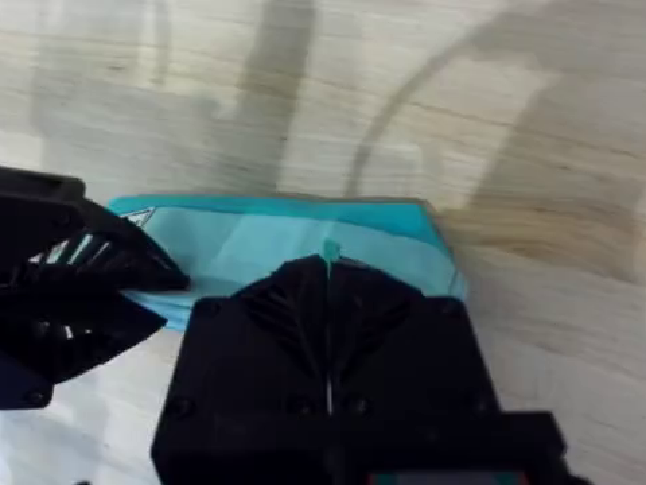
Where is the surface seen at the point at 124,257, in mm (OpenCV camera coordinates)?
(-82, 6, 203)

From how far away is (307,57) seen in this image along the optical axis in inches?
10.38

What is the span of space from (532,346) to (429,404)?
0.561 ft

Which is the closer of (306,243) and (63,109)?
(306,243)

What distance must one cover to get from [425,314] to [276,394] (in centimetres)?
5.1

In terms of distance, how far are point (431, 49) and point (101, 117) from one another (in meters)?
0.212

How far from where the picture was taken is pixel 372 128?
0.261 metres

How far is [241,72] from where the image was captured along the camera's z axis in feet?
0.914

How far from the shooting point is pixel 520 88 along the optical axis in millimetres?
233

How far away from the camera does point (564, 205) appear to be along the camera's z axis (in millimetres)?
239

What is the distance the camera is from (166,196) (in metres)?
0.291

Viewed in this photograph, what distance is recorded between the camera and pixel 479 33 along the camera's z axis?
0.233m

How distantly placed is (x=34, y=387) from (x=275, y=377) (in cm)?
12.1

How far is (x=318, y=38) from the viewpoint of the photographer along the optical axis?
25.9 cm

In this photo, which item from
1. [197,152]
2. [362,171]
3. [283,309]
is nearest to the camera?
[283,309]

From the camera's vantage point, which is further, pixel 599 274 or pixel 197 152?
pixel 197 152

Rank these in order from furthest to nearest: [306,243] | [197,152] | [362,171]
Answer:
[197,152], [362,171], [306,243]

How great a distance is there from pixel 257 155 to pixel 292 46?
0.209 ft

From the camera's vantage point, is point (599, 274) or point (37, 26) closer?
point (599, 274)

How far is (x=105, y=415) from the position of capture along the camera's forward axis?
1.259ft

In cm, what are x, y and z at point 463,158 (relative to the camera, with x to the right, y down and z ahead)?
(7.1, -4.3, 24.9)

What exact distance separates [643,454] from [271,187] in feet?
0.802

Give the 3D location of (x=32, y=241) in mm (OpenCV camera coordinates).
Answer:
(-101, 0, 171)
